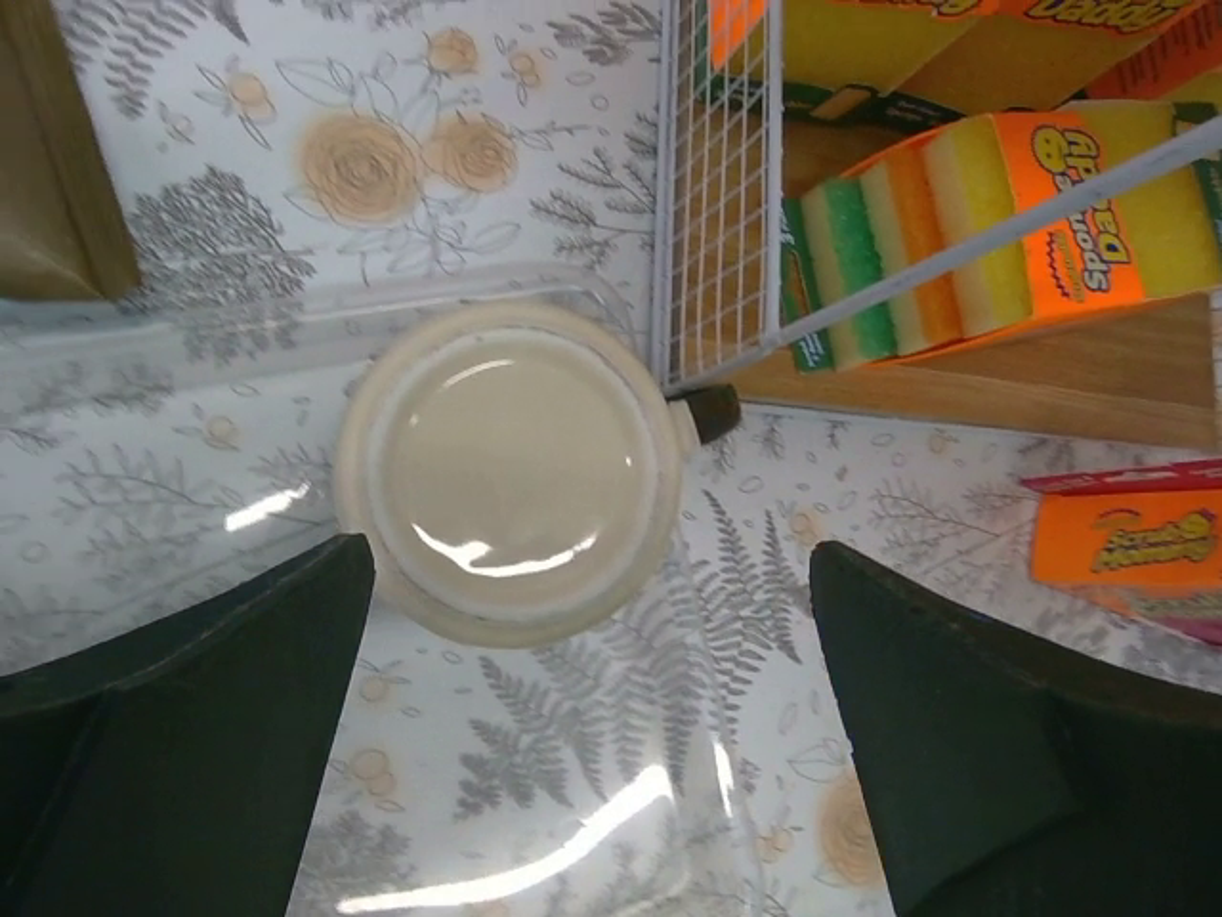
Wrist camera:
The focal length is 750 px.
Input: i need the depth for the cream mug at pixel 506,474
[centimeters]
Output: 17.3 centimeters from the camera.
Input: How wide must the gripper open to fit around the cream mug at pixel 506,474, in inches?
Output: About 3.2 inches across.
